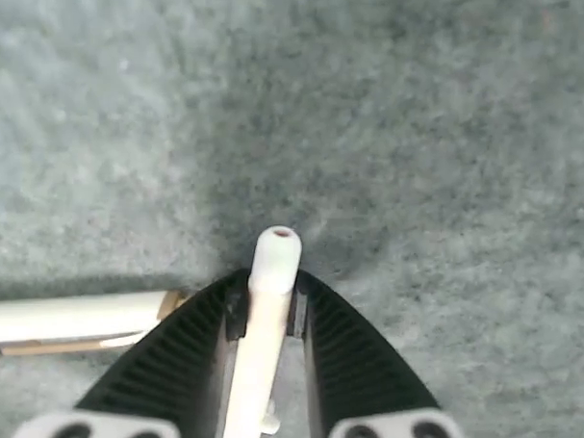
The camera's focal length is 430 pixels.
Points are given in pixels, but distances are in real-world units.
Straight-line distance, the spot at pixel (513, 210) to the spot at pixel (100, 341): 4.7 inches.
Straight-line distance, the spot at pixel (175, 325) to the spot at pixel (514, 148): 3.5 inches.
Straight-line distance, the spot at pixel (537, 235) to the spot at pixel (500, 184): 0.8 inches.
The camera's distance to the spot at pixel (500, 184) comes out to 4.2 inches.
